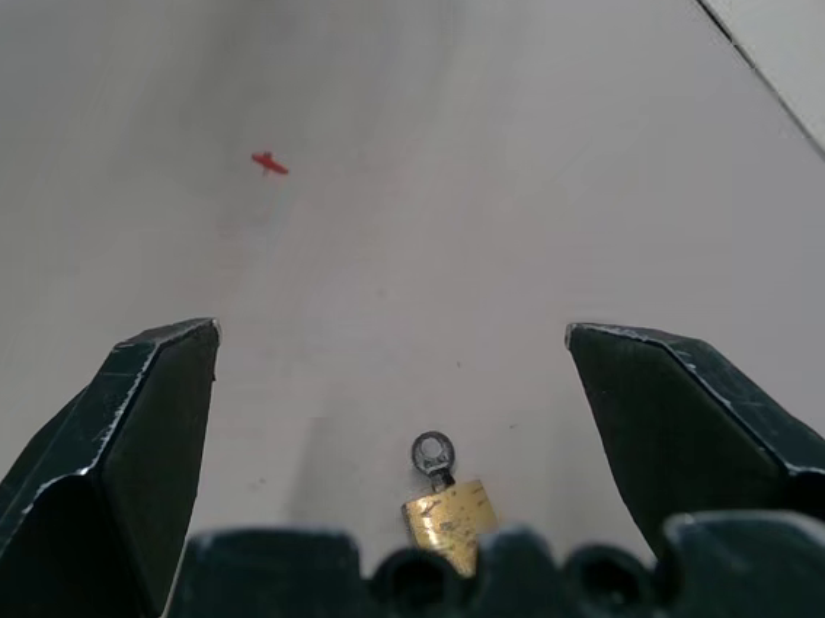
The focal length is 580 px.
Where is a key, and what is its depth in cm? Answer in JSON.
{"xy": [432, 455], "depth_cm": 16.3}
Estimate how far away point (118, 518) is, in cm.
6.1
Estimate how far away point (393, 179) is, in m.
0.212
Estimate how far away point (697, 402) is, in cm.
6.9
